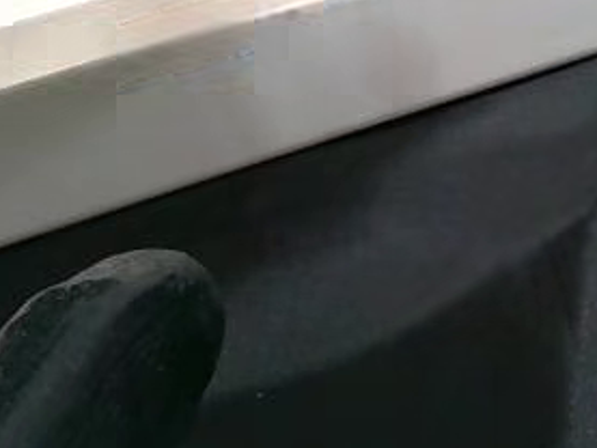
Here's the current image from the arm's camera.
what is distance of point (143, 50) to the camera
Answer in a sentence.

Its depth is about 168 mm.

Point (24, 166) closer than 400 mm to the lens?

yes

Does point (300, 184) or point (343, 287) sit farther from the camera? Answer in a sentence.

Point (300, 184) is further away.

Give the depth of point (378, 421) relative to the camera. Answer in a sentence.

I'd estimate 126 mm.

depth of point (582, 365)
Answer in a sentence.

The camera is 127 mm from point (582, 365).

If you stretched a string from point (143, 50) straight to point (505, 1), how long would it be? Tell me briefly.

Best guess: 77 mm.

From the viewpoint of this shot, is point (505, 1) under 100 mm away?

no

